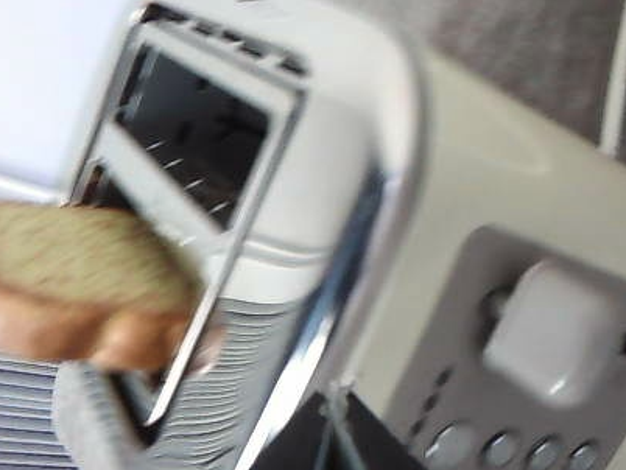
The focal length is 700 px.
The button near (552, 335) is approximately 2.8 cm in width.
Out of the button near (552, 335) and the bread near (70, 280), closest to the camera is the button.
